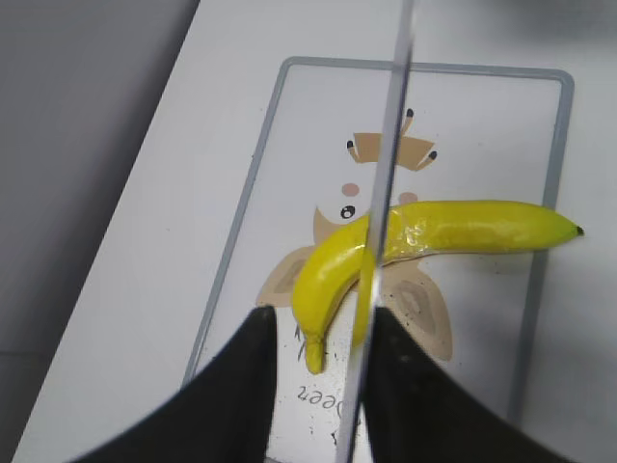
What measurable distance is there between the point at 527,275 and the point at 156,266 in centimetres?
28.5

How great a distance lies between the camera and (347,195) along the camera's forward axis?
36.5cm

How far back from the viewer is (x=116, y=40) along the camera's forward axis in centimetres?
45.3

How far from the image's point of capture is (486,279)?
12.28 inches

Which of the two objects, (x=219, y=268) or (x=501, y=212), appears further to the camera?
(x=219, y=268)

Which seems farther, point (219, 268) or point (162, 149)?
point (162, 149)

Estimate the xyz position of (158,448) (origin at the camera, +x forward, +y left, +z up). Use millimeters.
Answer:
(63, 20, -30)

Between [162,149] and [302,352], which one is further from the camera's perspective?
[162,149]

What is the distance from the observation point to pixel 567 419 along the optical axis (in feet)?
0.905

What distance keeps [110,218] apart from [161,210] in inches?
3.32

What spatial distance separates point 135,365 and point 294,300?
14.9 centimetres

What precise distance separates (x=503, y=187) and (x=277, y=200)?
0.170 m

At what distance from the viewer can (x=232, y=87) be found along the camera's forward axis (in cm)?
44.6

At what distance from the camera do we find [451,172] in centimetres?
34.6

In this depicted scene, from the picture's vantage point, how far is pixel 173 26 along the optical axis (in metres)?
0.504

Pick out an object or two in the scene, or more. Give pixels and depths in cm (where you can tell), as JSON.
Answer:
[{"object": "banana", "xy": [453, 229], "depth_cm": 29.7}, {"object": "blade", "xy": [386, 193]}, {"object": "board", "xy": [554, 145], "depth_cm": 33.1}]

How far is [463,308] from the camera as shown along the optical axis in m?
0.309

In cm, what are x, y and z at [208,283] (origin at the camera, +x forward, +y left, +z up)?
(37.9, 8.0, -5.4)
